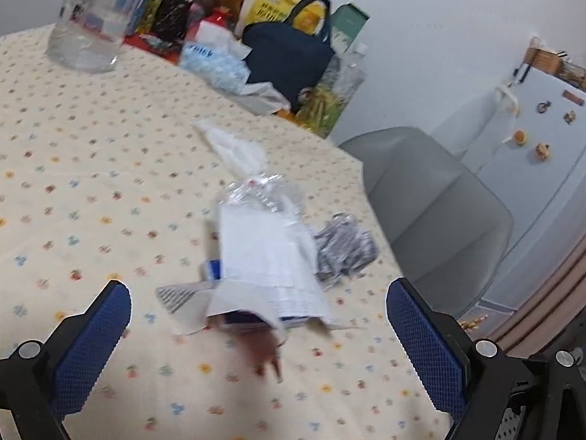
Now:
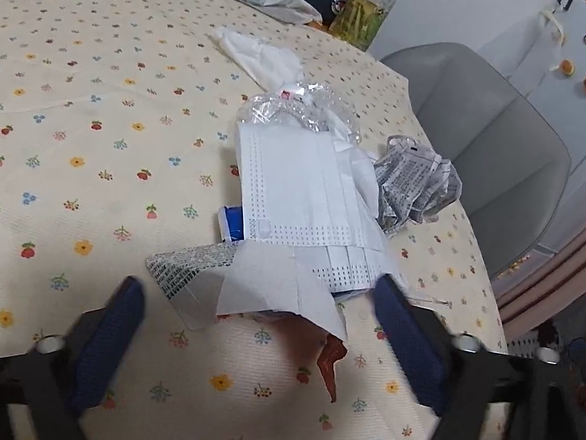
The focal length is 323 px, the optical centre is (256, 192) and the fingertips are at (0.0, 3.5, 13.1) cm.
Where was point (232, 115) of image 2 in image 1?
[213, 196]
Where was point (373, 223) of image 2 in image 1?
[311, 275]
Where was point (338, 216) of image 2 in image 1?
[284, 268]
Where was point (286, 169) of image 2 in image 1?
[250, 236]
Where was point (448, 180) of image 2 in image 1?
[368, 245]
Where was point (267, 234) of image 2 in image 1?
[237, 277]
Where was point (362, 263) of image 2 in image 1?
[300, 299]
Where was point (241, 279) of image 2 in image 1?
[222, 301]
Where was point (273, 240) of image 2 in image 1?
[241, 281]
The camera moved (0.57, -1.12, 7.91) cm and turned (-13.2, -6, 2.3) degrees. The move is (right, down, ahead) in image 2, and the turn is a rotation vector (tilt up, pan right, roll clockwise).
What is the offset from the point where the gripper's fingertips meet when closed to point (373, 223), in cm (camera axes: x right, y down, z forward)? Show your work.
In image 1: (311, 275)
Lens distortion: too large to triangulate
Estimated depth ≈ 16.6 cm
Right of the camera ≈ 6.3 cm
Down from the camera ≈ 1.7 cm
Offset = (right, down, depth) - fingertips = (6.3, 1.7, 16.6) - (0.0, 3.5, 13.1) = (6.3, -1.8, 3.5) cm
Between the fingers? no
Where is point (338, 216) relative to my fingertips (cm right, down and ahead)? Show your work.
In image 1: (284, 268)
Lens distortion: too large to triangulate
Estimated depth ≈ 15.5 cm
Right of the camera = (x - centre x) * depth / focal length = (338 - 256) * 15.5 / 323 = 3.9 cm
Down from the camera = (y - centre y) * depth / focal length = (216 - 192) * 15.5 / 323 = 1.2 cm
Offset = (right, down, depth) - fingertips = (3.9, 1.2, 15.5) - (0.0, 3.5, 13.1) = (3.9, -2.3, 2.4) cm
Between the fingers? no
